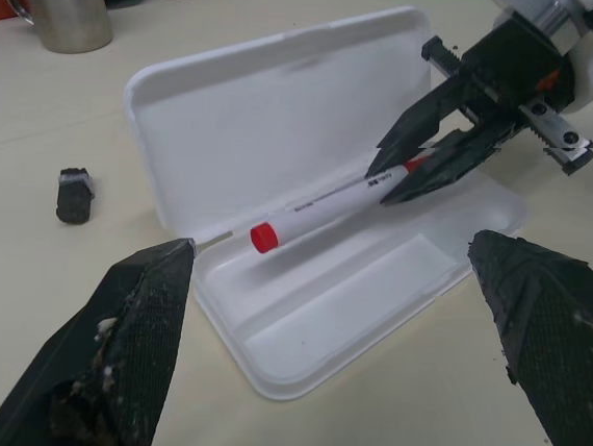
the depth at the spot at (65, 171)? 10.3 inches
Is the spot at (317, 221) nearer to the camera than the spot at (169, 370), or the other way round? the spot at (169, 370)
Say which is more distant from the camera: the spot at (89, 49) or the spot at (301, 224). the spot at (89, 49)
Please report the distance between the lens and the spot at (334, 337). 8.1 inches
What's the distance from my viewpoint to the spot at (121, 234)? 9.8 inches
